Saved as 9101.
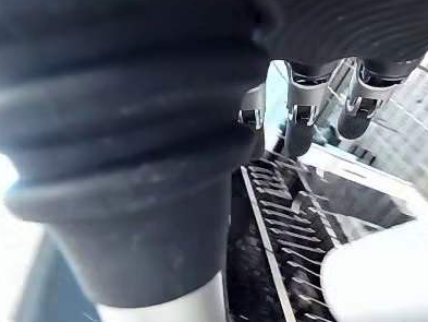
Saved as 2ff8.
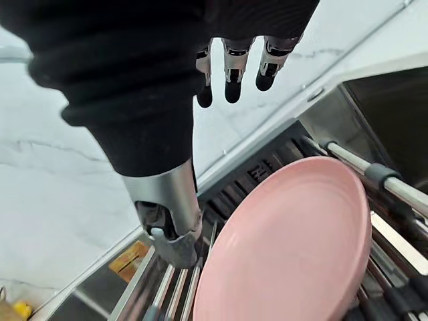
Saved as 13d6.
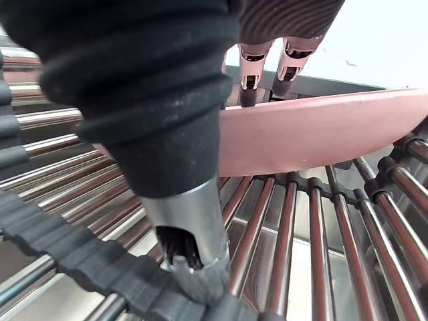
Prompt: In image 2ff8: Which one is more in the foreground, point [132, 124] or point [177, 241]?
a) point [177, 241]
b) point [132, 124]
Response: b

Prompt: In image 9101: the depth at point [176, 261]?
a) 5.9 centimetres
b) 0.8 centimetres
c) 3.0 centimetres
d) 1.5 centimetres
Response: a

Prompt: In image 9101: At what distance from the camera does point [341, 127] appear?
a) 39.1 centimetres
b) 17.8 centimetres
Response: b

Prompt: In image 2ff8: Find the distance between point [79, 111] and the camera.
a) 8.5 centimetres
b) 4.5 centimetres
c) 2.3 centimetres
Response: b

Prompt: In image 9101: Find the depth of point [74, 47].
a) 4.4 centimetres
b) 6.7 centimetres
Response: a

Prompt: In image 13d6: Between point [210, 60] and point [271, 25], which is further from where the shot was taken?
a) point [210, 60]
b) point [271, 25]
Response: b

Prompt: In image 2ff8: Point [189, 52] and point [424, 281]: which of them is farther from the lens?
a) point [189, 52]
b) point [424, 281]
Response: b

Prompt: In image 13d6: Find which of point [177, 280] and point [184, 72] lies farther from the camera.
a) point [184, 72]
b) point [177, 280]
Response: b

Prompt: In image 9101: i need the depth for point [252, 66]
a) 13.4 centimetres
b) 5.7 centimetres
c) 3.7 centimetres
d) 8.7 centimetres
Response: b

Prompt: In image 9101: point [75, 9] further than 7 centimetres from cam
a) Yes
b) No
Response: b

